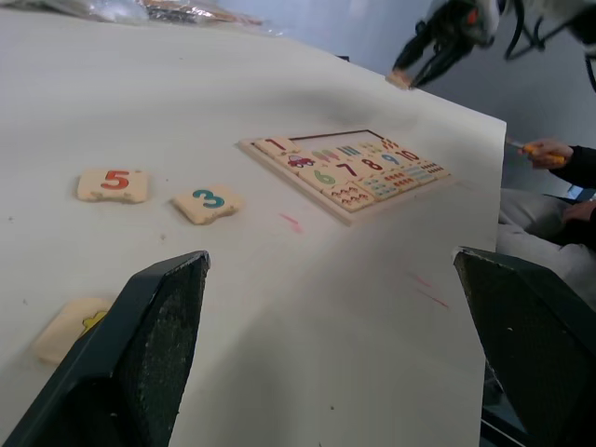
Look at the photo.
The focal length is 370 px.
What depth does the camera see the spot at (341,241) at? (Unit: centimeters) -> 23.1 centimeters
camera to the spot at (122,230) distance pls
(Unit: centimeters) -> 18.4 centimeters
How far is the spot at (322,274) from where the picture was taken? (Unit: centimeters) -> 20.0 centimeters
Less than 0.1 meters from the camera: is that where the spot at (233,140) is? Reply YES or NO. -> NO
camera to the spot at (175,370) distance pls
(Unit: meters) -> 0.075 meters
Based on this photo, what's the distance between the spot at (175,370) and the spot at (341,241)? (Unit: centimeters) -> 16.5 centimeters
